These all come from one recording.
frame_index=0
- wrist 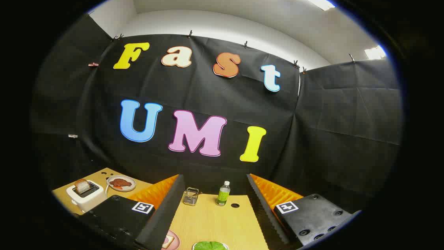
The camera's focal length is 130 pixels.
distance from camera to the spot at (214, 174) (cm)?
about 83.5 cm

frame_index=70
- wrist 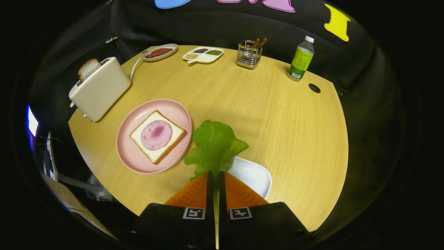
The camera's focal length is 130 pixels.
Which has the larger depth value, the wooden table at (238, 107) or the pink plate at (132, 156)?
the wooden table

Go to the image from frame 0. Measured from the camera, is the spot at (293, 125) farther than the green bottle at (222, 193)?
yes

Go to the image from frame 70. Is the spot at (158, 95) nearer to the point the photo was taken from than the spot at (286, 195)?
no

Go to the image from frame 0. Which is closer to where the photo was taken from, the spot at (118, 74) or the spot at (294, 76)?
the spot at (118, 74)

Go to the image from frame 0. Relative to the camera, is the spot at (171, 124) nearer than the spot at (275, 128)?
yes

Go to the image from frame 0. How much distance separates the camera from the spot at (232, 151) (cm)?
about 85.8 cm

